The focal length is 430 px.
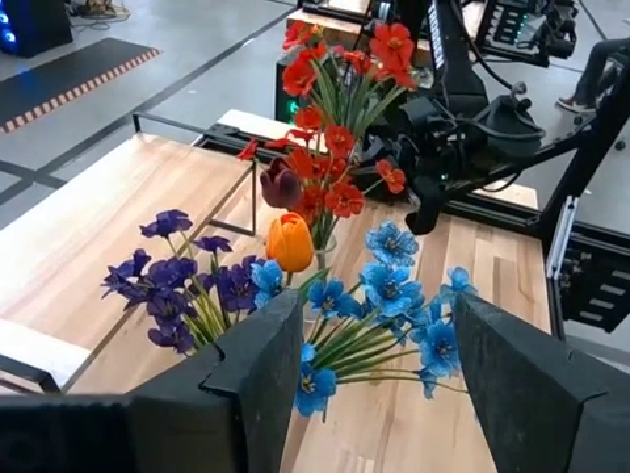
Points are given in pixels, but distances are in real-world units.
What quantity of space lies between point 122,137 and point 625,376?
272.5 cm

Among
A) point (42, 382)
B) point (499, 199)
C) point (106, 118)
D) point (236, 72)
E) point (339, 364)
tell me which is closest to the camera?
point (339, 364)

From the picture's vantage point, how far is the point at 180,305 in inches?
12.42

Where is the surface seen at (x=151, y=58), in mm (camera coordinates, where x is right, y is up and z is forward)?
(-1220, 1338, 3287)

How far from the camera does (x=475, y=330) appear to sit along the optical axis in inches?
3.75

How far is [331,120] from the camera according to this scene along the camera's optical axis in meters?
0.441

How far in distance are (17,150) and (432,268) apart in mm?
2396

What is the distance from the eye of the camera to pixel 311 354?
8.99 inches

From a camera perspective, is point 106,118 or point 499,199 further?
point 106,118

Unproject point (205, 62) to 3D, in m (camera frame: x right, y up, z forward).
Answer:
(-0.838, 1.343, 3.351)

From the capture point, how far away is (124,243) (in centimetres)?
51.8

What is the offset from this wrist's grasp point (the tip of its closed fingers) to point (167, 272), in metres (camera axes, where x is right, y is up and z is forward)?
(-0.127, -0.007, 0.216)

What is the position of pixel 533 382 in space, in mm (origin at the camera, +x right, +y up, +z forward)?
(38, -26, 71)

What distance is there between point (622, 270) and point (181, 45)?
3.602 m

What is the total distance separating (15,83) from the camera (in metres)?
2.775

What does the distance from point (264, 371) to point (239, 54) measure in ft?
12.539

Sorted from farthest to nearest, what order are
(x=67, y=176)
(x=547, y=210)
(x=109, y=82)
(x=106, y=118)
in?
(x=109, y=82)
(x=106, y=118)
(x=67, y=176)
(x=547, y=210)

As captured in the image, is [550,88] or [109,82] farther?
[550,88]

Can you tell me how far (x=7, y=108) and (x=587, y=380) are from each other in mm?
3177

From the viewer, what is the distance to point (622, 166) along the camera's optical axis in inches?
112.55

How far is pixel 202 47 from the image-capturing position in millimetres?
3537

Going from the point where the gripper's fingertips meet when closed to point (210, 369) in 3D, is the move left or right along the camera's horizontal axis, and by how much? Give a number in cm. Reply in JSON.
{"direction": "left", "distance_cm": 3.4}

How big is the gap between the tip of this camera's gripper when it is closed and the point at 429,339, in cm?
15.6

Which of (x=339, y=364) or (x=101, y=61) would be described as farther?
(x=101, y=61)

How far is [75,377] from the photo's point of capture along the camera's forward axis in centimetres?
39.8

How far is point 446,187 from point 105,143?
2.351 metres

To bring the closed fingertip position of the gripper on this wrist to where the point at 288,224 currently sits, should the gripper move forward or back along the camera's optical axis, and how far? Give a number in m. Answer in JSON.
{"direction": "forward", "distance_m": 0.202}
